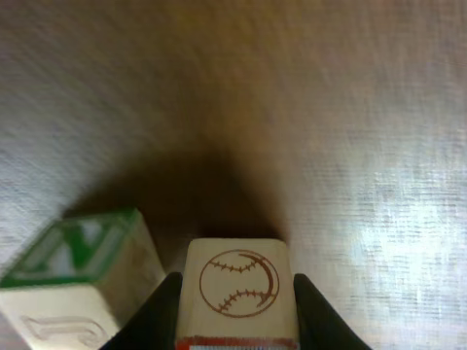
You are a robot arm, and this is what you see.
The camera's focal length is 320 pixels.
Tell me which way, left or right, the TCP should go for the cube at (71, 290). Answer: left
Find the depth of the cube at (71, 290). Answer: 7.2 cm
